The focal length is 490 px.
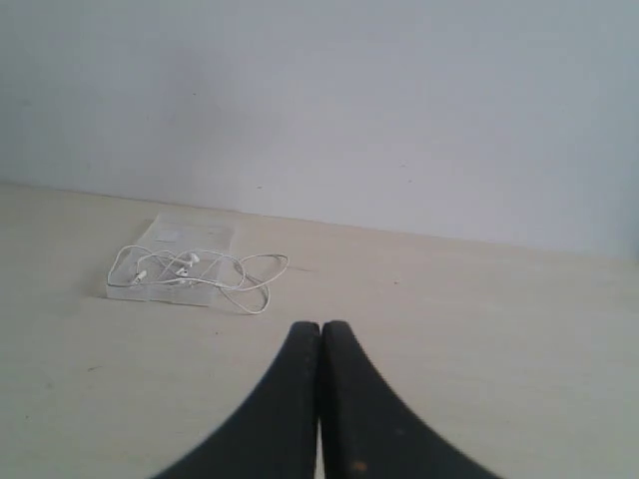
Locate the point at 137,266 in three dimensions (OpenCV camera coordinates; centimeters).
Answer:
(-20.8, 5.3, 57.0)

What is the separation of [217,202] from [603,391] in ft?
1.754

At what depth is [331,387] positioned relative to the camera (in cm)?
9.0

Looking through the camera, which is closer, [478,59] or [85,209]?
[478,59]

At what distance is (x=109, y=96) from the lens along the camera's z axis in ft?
2.220

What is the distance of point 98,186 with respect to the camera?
29.33 inches

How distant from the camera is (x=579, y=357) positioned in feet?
1.665

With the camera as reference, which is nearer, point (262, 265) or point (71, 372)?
point (71, 372)

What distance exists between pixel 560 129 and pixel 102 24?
0.602 meters

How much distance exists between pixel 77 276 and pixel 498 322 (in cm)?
46.7

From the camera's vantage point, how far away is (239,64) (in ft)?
2.100

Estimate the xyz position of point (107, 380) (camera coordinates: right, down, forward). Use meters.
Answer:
(-0.175, 0.133, 0.413)

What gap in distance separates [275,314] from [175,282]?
0.400 ft

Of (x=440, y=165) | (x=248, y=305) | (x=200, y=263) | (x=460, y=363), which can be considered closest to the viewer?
(x=460, y=363)

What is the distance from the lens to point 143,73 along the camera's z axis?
65.7cm

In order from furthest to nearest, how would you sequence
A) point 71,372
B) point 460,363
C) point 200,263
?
1. point 200,263
2. point 460,363
3. point 71,372

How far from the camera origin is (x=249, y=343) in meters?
0.471

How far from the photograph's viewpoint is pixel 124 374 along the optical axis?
421mm

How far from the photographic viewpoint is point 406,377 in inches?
17.81

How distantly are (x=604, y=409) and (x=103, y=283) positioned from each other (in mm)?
507

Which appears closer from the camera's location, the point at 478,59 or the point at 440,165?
the point at 478,59

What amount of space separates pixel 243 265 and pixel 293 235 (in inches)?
4.37

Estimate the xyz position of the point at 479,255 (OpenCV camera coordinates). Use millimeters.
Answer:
(227, 49, 691)
